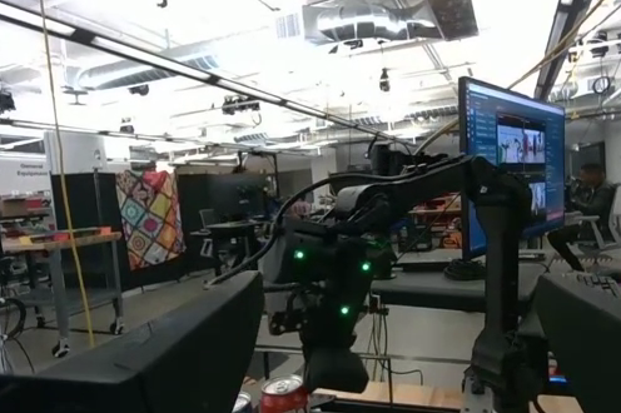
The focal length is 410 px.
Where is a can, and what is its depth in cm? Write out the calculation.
Location: (283, 401)
Edge pixels: (260, 412), (308, 406)
Apparent span = √((308 − 260)² + (412 − 406)²) = 48 px
Actual span ≈ 6.2 cm
Distance = focal length × actual span / apparent span = 410 × 6.2 / 48 = 53.0 cm
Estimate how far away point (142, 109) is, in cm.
525.3
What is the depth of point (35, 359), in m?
3.257
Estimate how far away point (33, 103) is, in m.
5.224
